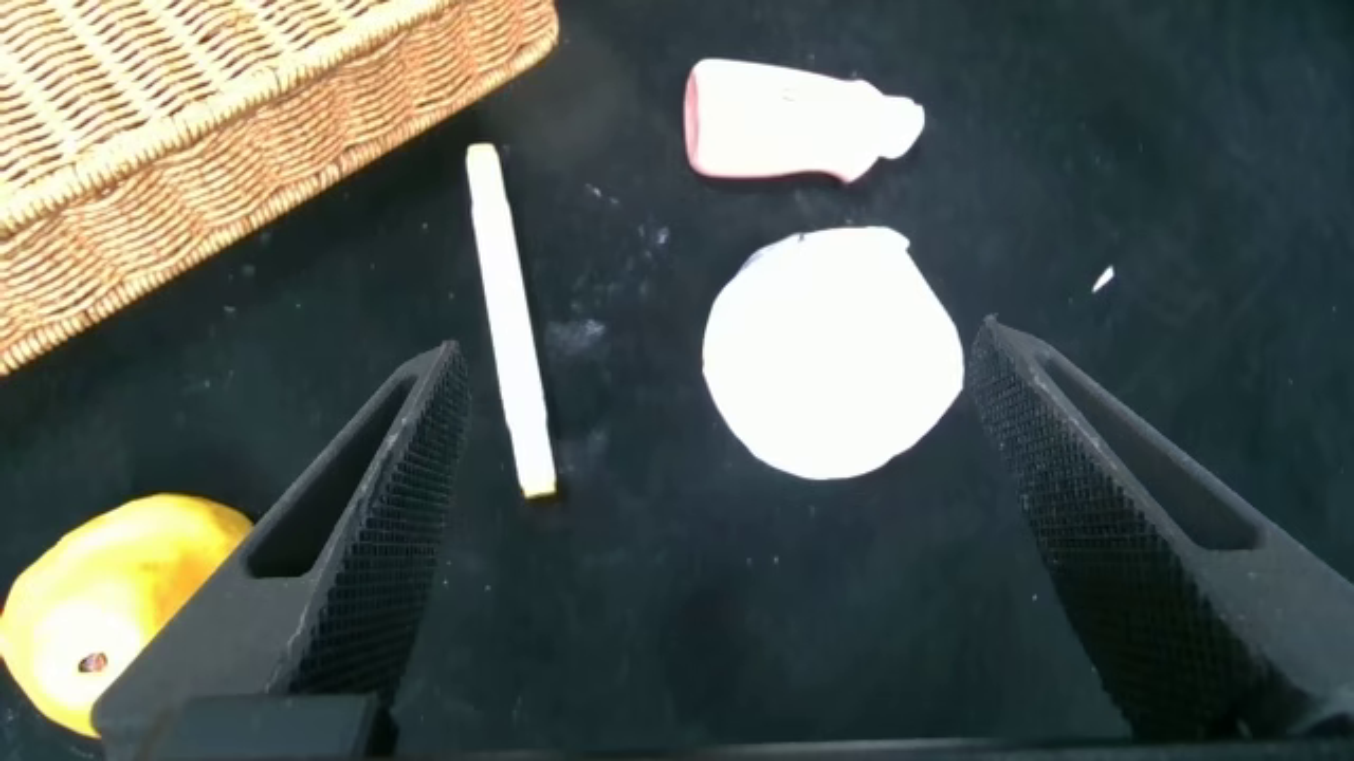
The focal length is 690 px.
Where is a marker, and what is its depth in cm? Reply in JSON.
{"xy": [508, 318], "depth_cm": 27.5}
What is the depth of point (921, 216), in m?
0.344
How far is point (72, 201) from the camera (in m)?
0.206
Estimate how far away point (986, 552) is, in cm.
29.8
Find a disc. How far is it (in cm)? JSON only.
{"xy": [830, 360], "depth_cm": 27.3}
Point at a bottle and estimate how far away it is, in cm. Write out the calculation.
Position in the image: (794, 121)
Edge pixels: (801, 172), (805, 71)
Size in the image = √((805 - 801)² + (172 - 71)²) = 101 px
Actual size ≈ 4.9 cm
Distance from the camera = focal length · actual size / size in the image = 690 · 4.9 / 101 = 33.5 cm
